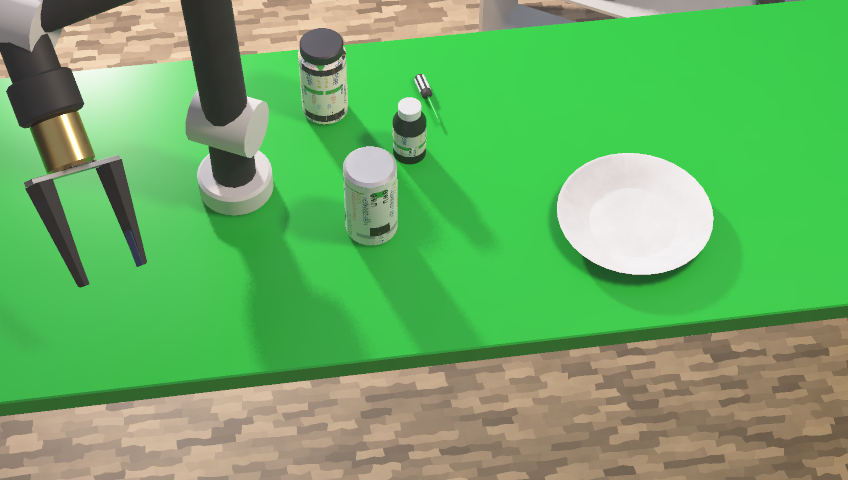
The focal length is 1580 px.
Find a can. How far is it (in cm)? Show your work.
Position in the image: (370, 195)
Opposite edges: (344, 197), (396, 195)
Size in pixels = sqrt((396 - 344)^2 + (197 - 195)^2) = 52 px
Real size: about 6.3 cm
Distance from the camera = focal length * real size / size in pixels = 1580 * 6.3 / 52 = 191.4 cm
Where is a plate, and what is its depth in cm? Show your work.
Position in the image: (635, 213)
Opposite edges: (557, 214), (712, 214)
Size in pixels = 712 - 557 = 155 px
Real size: about 19.6 cm
Distance from the camera = focal length * real size / size in pixels = 1580 * 19.6 / 155 = 199.8 cm
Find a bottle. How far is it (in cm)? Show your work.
Position in the image: (409, 132)
Opposite edges: (393, 131), (425, 131)
Size in pixels = 425 - 393 = 32 px
Real size: about 4.1 cm
Distance from the camera = focal length * real size / size in pixels = 1580 * 4.1 / 32 = 202.4 cm
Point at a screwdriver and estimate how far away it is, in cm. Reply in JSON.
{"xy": [425, 91], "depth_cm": 213.8}
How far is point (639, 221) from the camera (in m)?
2.02
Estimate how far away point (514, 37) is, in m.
2.22
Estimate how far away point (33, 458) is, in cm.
271.8
